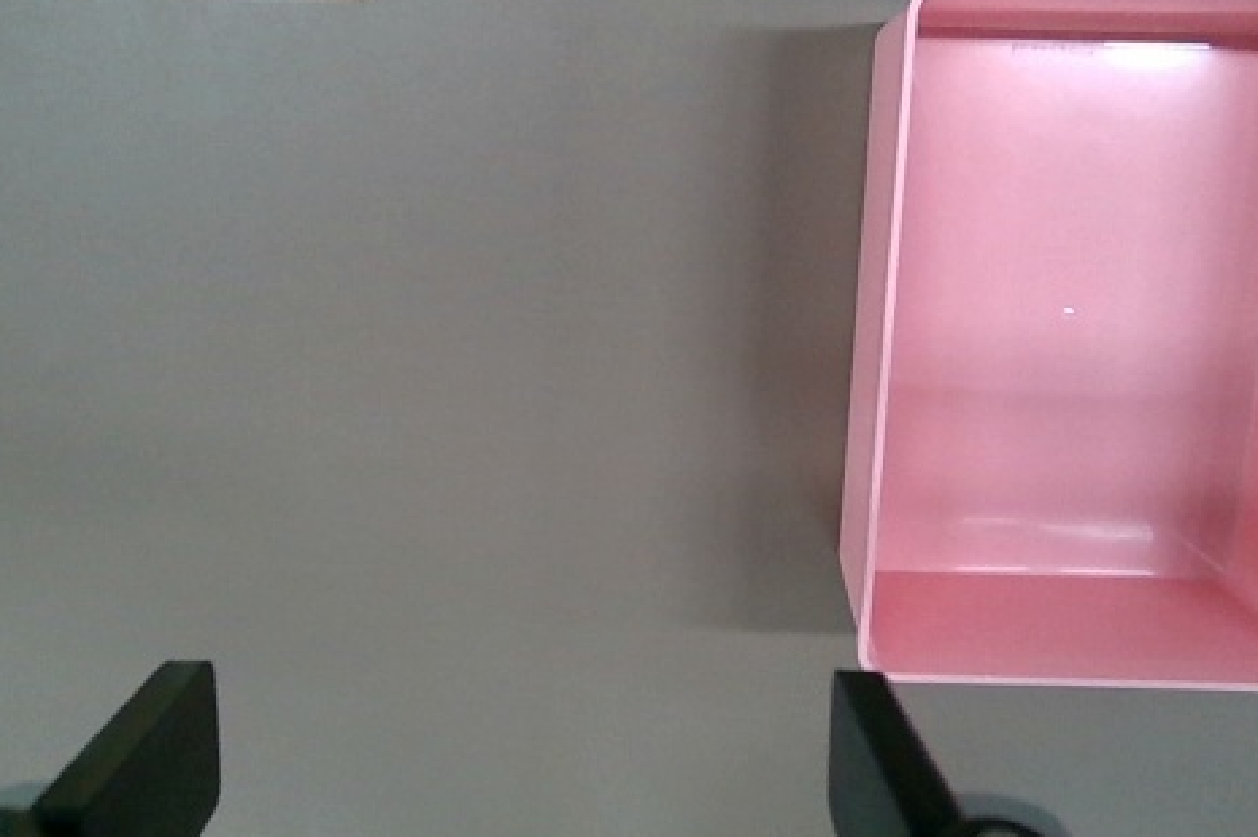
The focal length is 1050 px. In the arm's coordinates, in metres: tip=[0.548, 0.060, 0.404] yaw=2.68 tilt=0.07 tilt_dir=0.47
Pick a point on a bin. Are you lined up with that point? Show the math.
Bin: at (886, 333)
Spot straight below the gripper: (605, 293)
Error right in the picture ~ 0.126 m
Error up in the picture ~ -0.003 m
Picture right, in the arm's axes = (cos(yaw), sin(yaw)) = (cos(2.68), sin(2.68)) = (-0.895, 0.445)
Picture up, in the arm's axes = (-sin(yaw), cos(yaw)) = (-0.445, -0.895)
Move = error right * picture right + error up * picture up = 0.126 * (-0.895, 0.445) + (-0.003) * (-0.445, -0.895) = (-0.111, 0.059) m
Target = tip + move = (0.548, 0.060) + (-0.111, 0.059) = (0.437, 0.119) m
Distance to move = sqrt((-0.111)**2 + 0.059**2) = 0.126 m
Lined up (within 0.02 m)? 0.126 >= 0.02, so no
